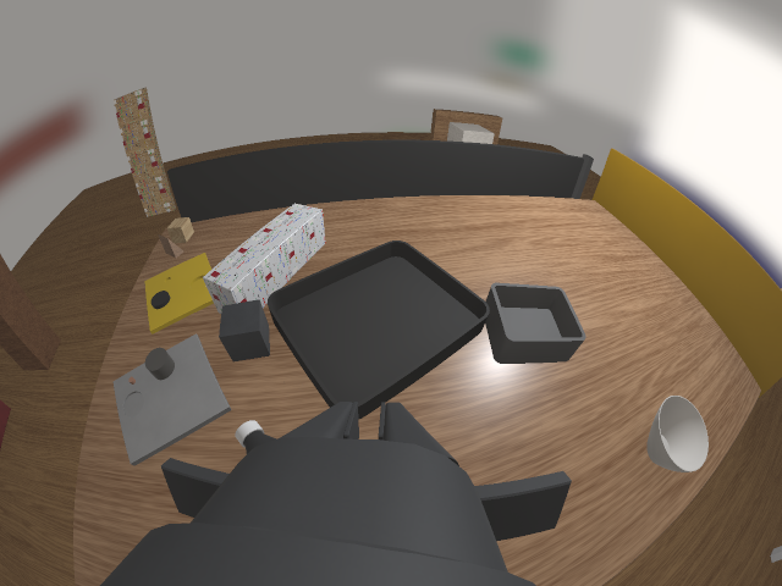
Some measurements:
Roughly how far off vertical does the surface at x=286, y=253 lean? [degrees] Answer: 0
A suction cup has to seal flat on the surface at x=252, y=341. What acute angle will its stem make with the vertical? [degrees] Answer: 90
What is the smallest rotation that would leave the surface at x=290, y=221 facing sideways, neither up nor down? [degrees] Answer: 90
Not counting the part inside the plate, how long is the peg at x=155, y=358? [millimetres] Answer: 23
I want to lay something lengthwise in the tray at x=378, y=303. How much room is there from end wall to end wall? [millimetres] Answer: 248
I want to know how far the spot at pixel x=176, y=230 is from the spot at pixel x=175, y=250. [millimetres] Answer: 58
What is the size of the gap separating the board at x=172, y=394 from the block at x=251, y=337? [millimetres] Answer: 32
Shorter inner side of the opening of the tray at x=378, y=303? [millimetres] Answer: 208
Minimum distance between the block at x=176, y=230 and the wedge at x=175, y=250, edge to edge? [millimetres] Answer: 14
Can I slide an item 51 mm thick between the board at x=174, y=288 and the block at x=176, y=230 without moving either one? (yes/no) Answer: yes
